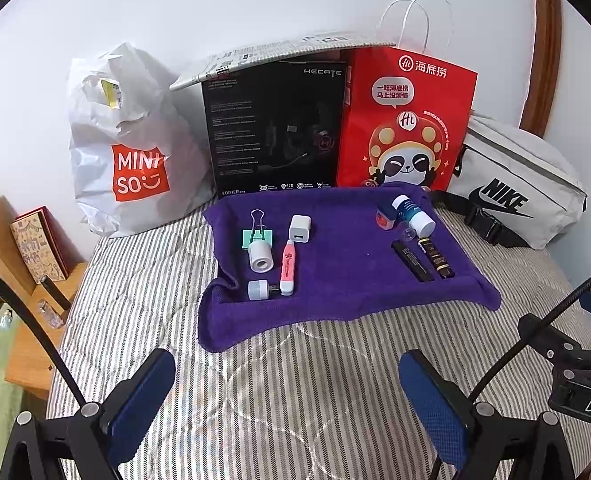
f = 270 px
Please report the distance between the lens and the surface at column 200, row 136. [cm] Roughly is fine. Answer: 40
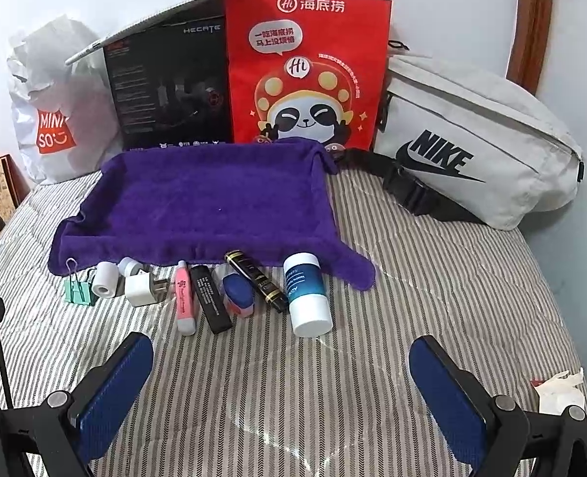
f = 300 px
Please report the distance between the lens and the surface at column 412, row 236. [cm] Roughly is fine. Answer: 37
